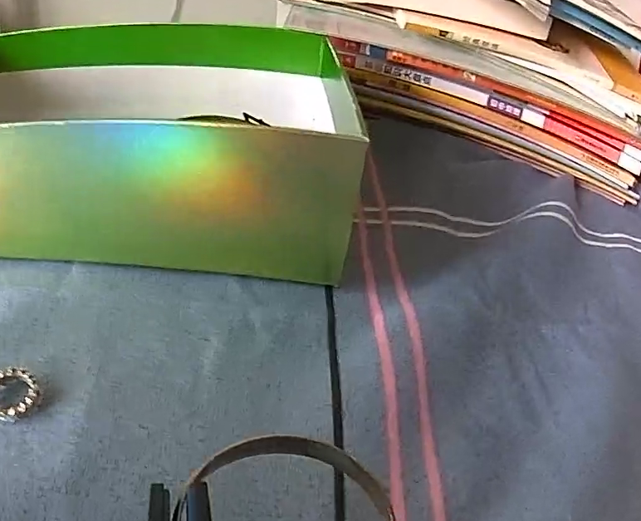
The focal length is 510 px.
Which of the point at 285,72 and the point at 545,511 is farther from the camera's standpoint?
the point at 285,72

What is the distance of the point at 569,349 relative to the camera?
0.232m

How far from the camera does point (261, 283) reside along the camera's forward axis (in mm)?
227

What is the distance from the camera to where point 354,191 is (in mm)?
204

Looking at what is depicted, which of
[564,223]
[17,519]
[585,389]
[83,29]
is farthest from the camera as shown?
[83,29]

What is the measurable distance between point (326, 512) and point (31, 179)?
0.173 m

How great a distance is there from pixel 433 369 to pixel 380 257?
0.252 ft

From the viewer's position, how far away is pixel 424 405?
0.186m

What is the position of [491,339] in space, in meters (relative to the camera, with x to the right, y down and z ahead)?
(0.079, 0.032, 0.222)

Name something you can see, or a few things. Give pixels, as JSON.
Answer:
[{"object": "thin silver bangle", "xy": [305, 449]}]

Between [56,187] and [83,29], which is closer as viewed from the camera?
[56,187]

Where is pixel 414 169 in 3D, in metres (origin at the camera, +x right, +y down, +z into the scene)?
(0.065, -0.062, 0.339)

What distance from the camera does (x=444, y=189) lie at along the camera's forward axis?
0.325m

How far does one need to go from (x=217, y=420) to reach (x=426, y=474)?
0.076 meters

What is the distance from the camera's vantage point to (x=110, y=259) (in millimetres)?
217

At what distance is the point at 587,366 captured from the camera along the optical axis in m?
0.226

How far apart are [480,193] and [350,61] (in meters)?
0.148

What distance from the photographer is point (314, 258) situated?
0.732ft
